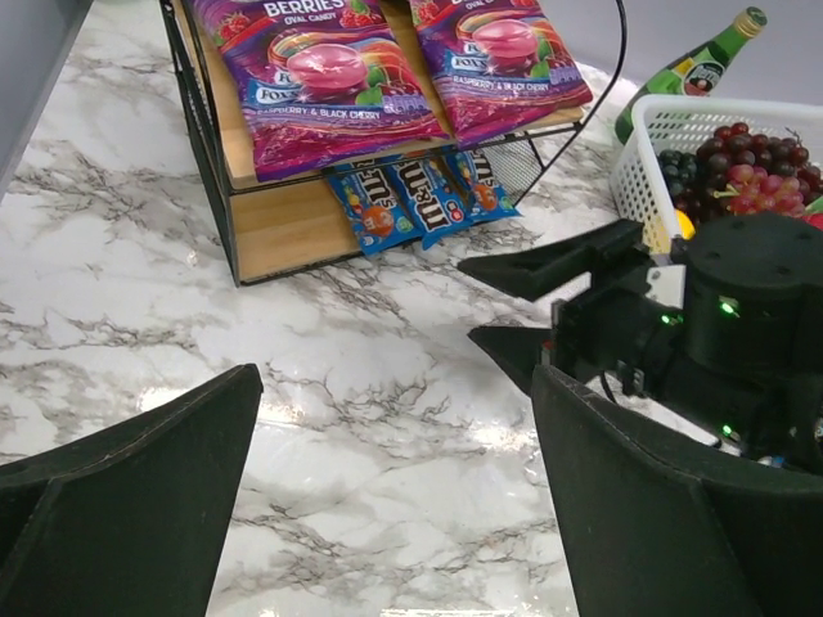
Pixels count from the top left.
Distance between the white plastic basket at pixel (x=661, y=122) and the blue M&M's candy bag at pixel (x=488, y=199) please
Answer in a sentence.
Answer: My estimate is 23.9 cm.
